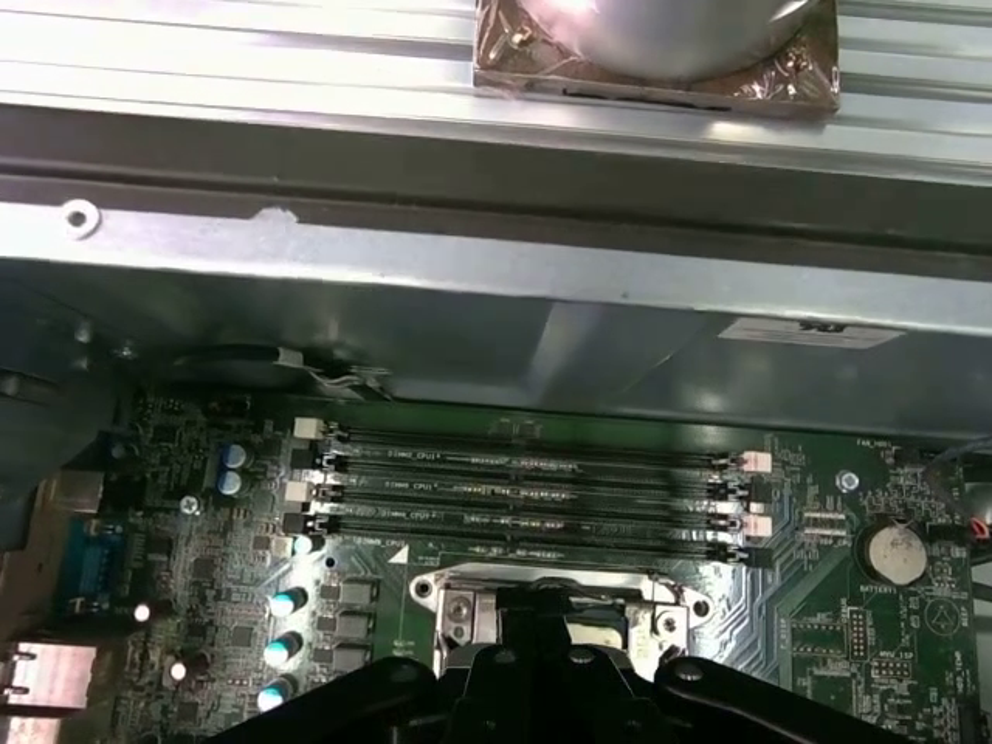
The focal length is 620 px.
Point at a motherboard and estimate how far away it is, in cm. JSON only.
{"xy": [295, 541], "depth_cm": 20.5}
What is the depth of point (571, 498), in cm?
21.5
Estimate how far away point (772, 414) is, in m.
0.197
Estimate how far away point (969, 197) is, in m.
0.074
